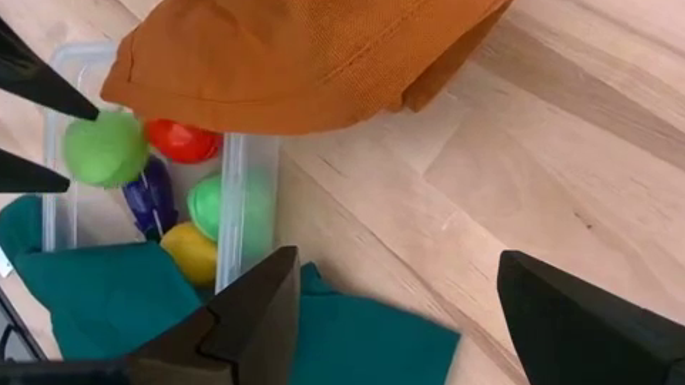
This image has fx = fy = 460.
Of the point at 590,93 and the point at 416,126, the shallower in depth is the point at 590,93.
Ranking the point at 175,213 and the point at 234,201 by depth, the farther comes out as the point at 175,213.
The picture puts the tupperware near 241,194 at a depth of 25 centimeters.
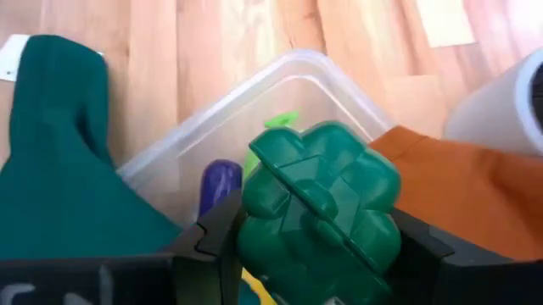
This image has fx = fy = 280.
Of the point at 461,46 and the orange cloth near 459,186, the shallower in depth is the orange cloth near 459,186.
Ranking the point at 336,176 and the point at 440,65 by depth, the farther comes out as the point at 440,65.
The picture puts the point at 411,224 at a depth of 8 centimeters.
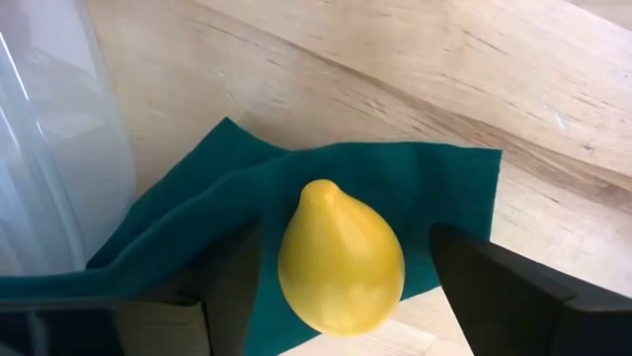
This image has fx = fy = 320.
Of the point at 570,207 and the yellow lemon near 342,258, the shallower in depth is the yellow lemon near 342,258.
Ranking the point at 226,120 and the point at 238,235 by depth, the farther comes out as the point at 226,120.
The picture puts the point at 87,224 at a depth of 14 centimeters.
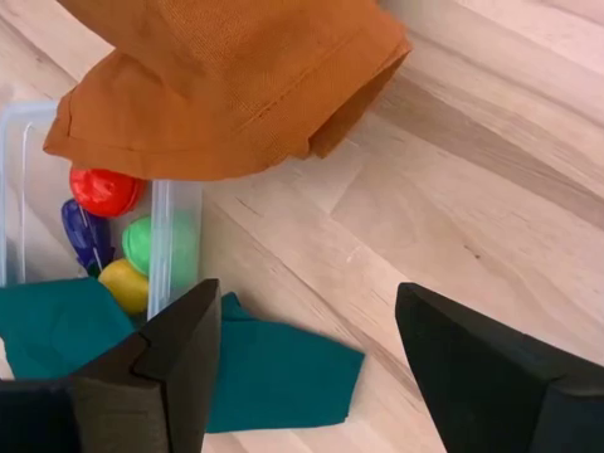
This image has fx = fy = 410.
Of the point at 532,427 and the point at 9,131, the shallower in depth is the point at 532,427.
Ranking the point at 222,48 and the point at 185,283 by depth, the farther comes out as the point at 185,283.
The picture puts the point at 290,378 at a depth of 28 centimeters.
